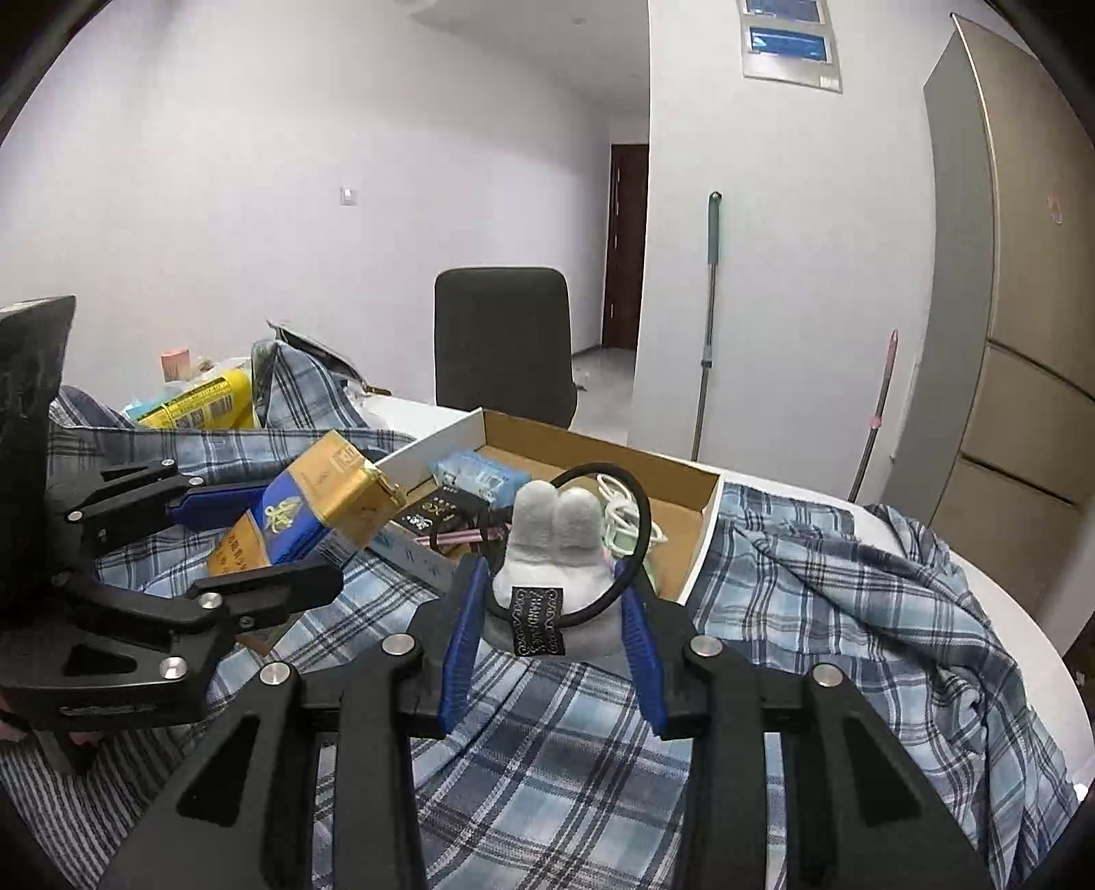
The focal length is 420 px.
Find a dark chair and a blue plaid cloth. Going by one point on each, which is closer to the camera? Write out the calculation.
Dark chair: pixel (504, 343), depth: about 109.3 cm
Blue plaid cloth: pixel (856, 596), depth: about 22.3 cm
Compare the depths: 22.3 < 109.3
Closer: blue plaid cloth
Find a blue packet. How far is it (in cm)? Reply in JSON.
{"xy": [480, 476], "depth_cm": 33.3}
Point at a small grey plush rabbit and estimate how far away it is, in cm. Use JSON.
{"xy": [555, 555], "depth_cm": 11.3}
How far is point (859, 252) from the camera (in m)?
0.870
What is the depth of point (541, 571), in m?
0.112
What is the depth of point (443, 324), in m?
1.076
